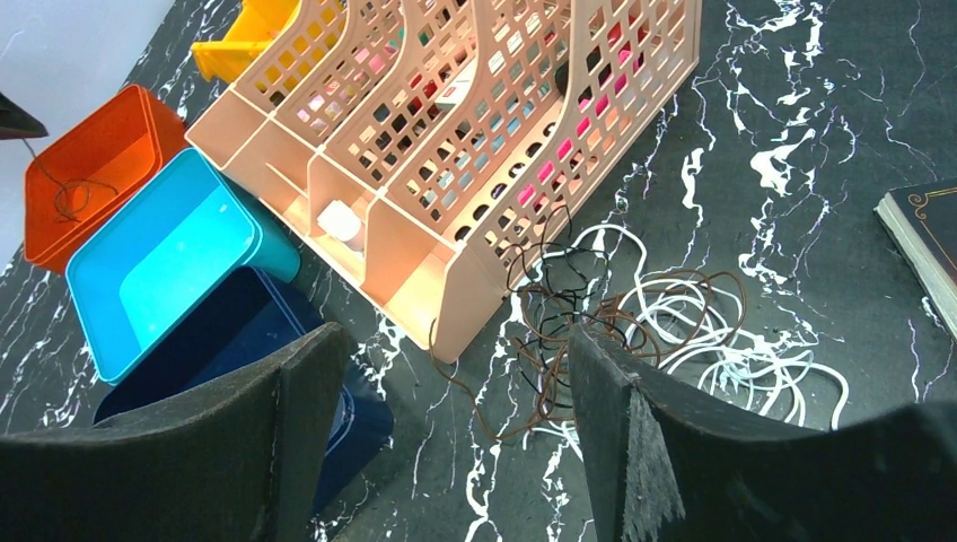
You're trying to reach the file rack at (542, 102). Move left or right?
right
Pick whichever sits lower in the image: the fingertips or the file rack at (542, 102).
the fingertips
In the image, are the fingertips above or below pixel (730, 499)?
above
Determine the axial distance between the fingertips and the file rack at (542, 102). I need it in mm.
297 millimeters
